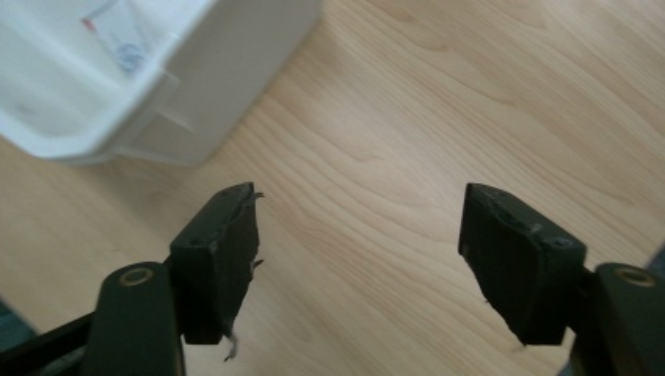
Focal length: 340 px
Do you think the wooden table at (438, 101) or the white plastic bin at (157, 71) is closer to the camera? the white plastic bin
Let me know the depth of the spot at (421, 130). 249 millimetres
Tell me the distance from the camera to the spot at (292, 354). 241 millimetres
Estimate the distance from the camera to the spot at (356, 71). 250 millimetres
The white plastic bin at (157, 71) is how far from the spot at (518, 359)? 283 millimetres
In this picture, how far from the camera is the spot at (518, 359)? 241 millimetres
How far is the spot at (341, 21) from where the picture was taken? 252 millimetres
how far apart the wooden table at (438, 101) and the spot at (421, 130) 26 millimetres
